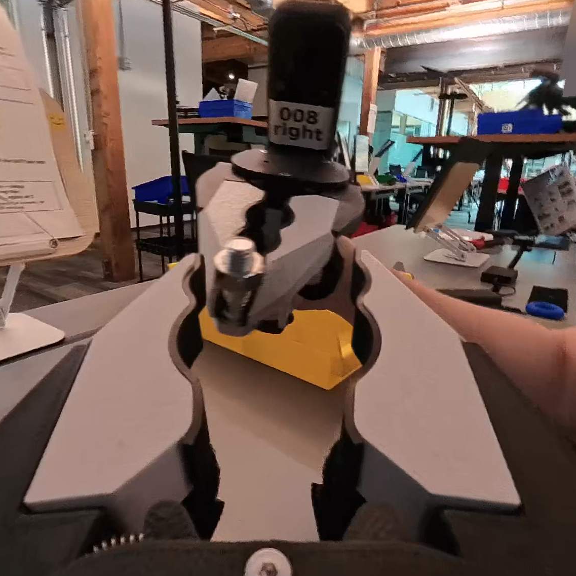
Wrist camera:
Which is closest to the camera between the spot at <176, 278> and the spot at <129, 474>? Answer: spot at <129, 474>
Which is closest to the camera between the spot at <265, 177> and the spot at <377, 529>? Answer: spot at <377, 529>
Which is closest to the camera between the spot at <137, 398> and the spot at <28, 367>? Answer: spot at <137, 398>
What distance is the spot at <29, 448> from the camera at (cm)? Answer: 6.9
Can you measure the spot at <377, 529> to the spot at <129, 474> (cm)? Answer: 3.9
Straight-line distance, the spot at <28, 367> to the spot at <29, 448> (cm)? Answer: 50.8
